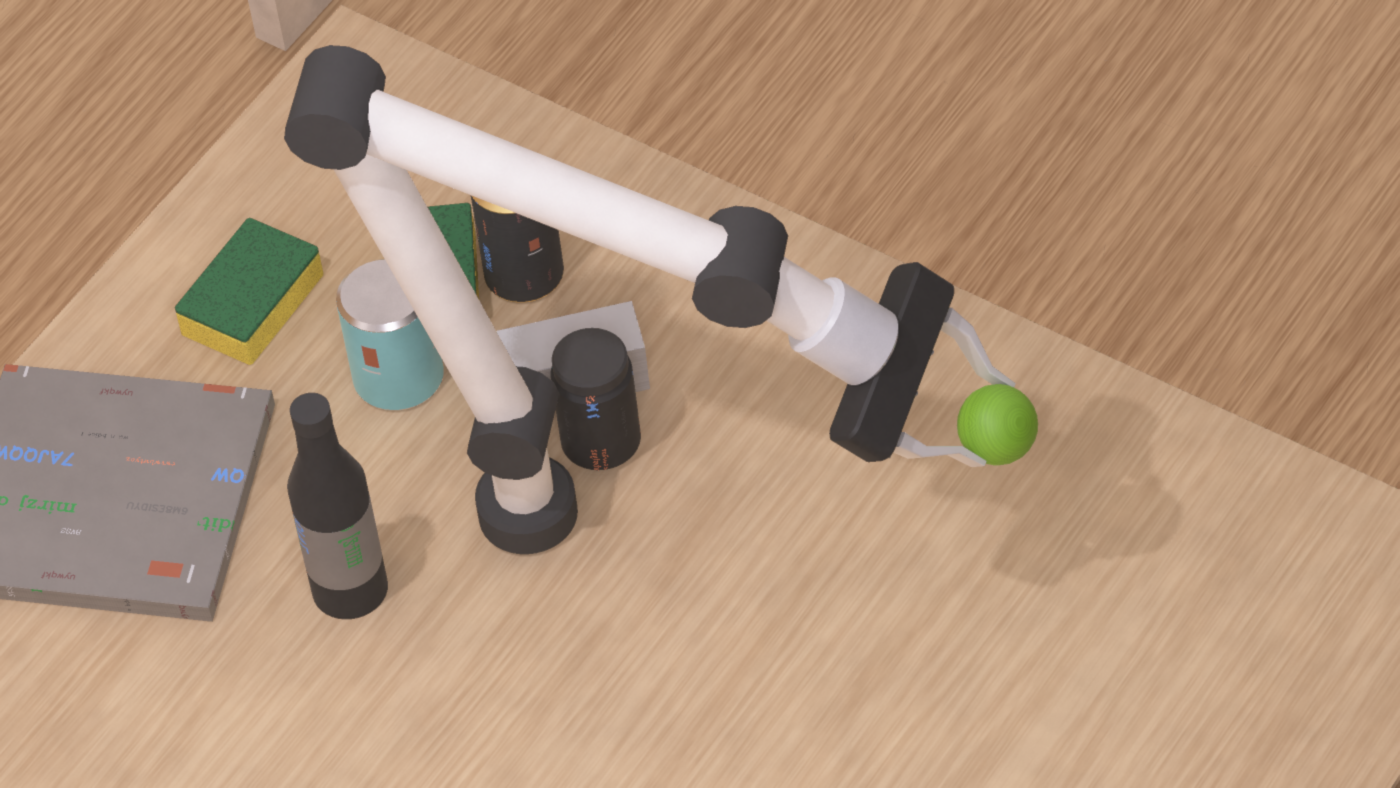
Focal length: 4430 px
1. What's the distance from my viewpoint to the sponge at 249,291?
~3.60 meters.
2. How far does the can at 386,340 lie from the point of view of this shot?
~3.49 meters.
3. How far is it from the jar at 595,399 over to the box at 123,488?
~0.39 meters.
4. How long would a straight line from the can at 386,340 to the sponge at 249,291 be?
~0.17 meters.
